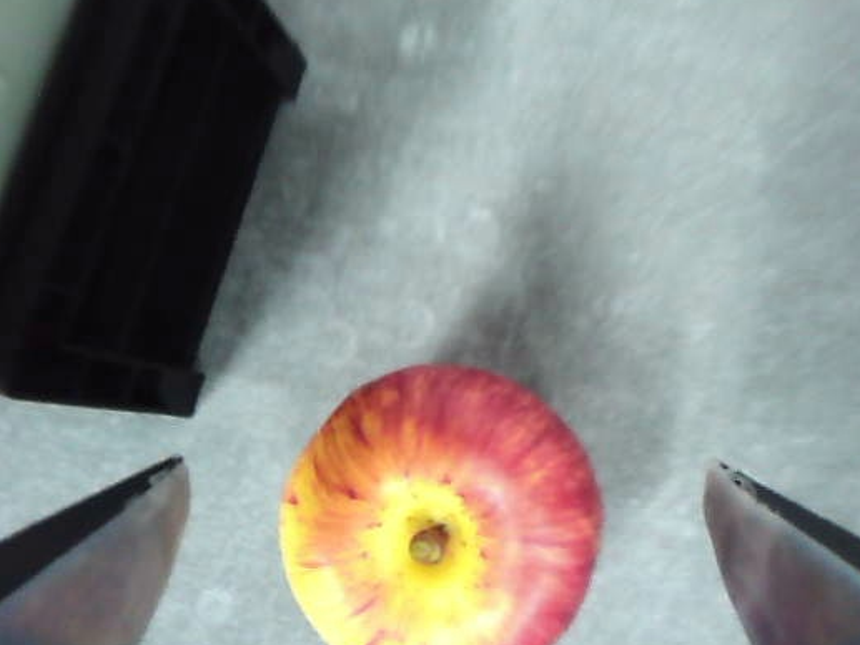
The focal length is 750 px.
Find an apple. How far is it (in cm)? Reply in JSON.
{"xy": [441, 506], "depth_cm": 15.2}
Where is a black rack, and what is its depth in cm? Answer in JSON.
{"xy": [175, 70], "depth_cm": 18.4}
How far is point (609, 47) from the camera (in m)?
0.23
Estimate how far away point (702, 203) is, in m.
0.22
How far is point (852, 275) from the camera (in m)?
0.21
